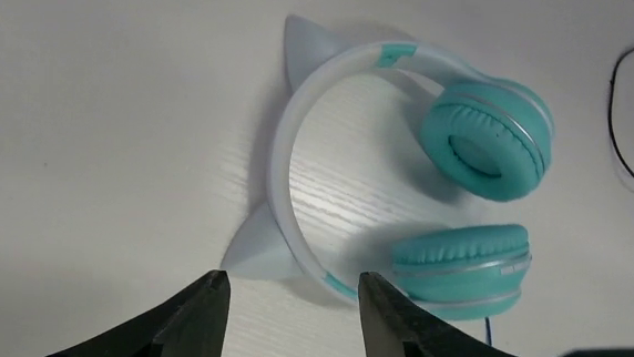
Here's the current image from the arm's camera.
The teal earcup @ column 469, row 271 is at a depth of 24.5 cm.
The pointed white ear @ column 312, row 46 is at a depth of 28.3 cm.
The teal over-ear headphones @ column 487, row 132 is at a depth of 25.3 cm.
